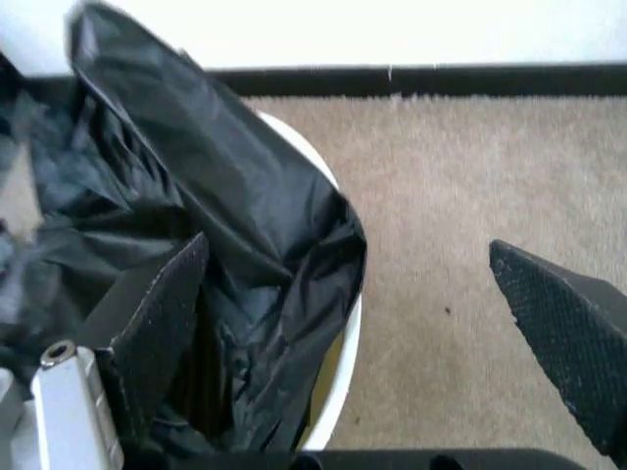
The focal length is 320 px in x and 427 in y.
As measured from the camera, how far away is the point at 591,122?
0.549 meters

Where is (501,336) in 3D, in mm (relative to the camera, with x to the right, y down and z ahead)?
(279, 108, 455)

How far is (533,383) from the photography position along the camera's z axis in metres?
0.430

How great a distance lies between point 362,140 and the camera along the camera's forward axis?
0.595 m

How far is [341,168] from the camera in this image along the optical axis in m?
0.580

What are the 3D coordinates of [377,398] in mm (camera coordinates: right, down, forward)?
(98, 171, 449)

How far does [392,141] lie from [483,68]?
0.589ft

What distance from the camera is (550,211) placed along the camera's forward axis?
508 millimetres

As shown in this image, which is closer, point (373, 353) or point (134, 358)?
point (134, 358)

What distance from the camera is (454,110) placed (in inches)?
23.28

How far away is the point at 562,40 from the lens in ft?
1.632

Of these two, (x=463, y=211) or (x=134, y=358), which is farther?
(x=463, y=211)

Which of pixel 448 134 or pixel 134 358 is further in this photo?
pixel 448 134

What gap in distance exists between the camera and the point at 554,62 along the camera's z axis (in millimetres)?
527

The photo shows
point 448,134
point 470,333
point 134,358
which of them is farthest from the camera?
point 448,134

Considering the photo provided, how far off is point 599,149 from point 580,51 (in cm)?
12.8

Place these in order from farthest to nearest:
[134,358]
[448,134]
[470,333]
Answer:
1. [448,134]
2. [470,333]
3. [134,358]

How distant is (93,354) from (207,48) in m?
0.612

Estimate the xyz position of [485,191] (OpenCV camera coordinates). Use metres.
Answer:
(0.299, -0.058, 0.533)

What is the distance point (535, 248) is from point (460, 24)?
0.289m

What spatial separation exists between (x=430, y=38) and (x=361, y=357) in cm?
40.5

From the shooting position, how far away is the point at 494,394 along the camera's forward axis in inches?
17.01

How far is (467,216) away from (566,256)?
14.8 centimetres
